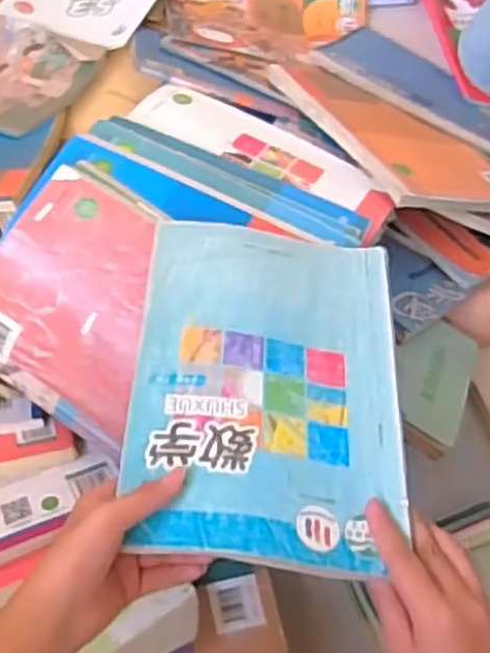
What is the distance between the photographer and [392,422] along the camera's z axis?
21.13 inches

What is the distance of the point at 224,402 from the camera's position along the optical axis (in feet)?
1.694

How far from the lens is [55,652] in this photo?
1.343 feet

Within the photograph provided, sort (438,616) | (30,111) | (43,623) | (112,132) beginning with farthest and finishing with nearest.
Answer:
(30,111), (112,132), (438,616), (43,623)

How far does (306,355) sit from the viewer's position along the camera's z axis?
0.558 m

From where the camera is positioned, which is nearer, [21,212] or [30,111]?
[21,212]

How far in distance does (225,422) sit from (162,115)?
0.365m

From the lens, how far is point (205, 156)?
0.698 m

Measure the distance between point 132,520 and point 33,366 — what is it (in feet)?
0.695

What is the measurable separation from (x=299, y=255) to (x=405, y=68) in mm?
435

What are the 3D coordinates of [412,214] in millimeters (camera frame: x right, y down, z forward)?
(172, -116, 815)

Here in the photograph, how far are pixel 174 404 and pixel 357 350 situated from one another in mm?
143

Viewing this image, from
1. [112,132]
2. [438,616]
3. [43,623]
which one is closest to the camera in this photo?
[43,623]

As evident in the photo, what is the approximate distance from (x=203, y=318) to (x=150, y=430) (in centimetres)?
9.3

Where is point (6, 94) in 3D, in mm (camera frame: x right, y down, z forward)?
(-267, -260, 847)

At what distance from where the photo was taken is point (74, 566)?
42.2 cm

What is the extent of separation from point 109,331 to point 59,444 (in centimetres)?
11.1

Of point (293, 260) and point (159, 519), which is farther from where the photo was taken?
point (293, 260)

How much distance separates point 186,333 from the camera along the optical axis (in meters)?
0.544

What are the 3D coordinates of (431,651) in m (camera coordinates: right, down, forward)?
(0.101, 0.177, 0.446)

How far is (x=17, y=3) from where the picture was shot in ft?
3.060

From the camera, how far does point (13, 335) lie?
62.4 cm

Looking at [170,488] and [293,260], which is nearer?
[170,488]
